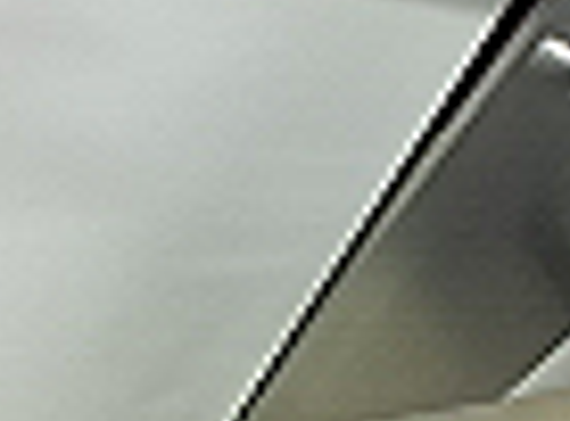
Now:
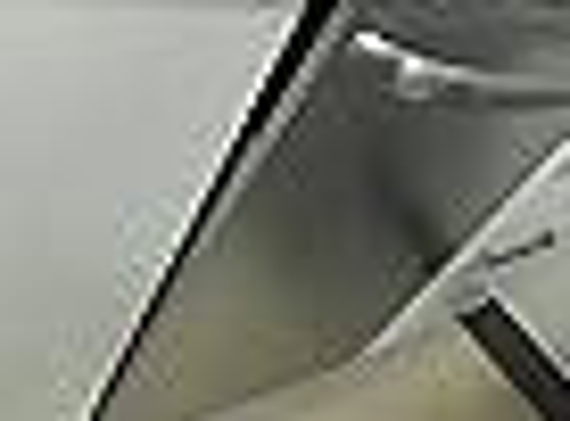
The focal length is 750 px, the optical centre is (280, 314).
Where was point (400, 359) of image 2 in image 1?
[547, 411]
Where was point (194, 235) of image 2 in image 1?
[377, 220]
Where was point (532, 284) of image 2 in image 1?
out of view
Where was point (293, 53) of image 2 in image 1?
[487, 51]
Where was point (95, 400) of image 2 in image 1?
[263, 373]
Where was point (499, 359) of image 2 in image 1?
out of view
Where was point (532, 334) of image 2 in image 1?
out of view
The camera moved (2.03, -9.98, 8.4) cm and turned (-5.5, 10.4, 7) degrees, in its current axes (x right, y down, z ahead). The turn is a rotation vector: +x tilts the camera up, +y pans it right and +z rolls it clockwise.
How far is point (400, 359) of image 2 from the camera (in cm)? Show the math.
Same point in image 1: (547, 411)
Lens distortion: small
With the camera's turn undone = (547, 411) rotated by (5.5, -10.4, -7) degrees = (405, 312)
Shift in y = 312 − 359 = -47 px
Pixels from centre = 312 − 314 = -2 px
Depth = (focal length × move down − pixels from centre × move ahead) ÷ shift = (750 × (-9.98) − (-2) × 8.4) ÷ (-47) = (-7485 − (-16.8)) ÷ (-47) = -7468.2 ÷ (-47) = 158.9 cm
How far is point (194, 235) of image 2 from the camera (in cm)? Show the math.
Same point in image 1: (377, 220)
Lens distortion: small
With the camera's turn undone = (377, 220) rotated by (5.5, -10.4, -7) degrees = (224, 144)
Shift in y = 144 − 235 = -91 px
Pixels from centre = 144 − 314 = -170 px
Depth = (focal length × move down − pixels from centre × move ahead) ÷ shift = (750 × (-9.98) − (-170) × 8.4) ÷ (-91) = (-7485 − (-1428)) ÷ (-91) = -6057 ÷ (-91) = 66.6 cm
